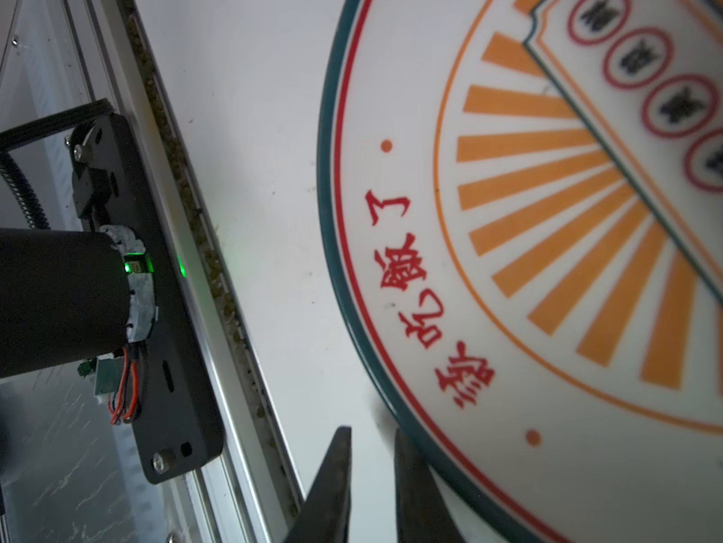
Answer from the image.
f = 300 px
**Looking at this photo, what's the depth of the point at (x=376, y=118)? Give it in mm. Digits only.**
93

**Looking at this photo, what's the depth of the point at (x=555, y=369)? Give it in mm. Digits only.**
75

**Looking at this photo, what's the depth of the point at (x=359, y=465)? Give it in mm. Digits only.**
111

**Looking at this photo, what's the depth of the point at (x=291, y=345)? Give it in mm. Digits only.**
127

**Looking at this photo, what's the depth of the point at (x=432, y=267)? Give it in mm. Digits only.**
89

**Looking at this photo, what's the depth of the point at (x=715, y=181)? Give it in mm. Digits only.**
59

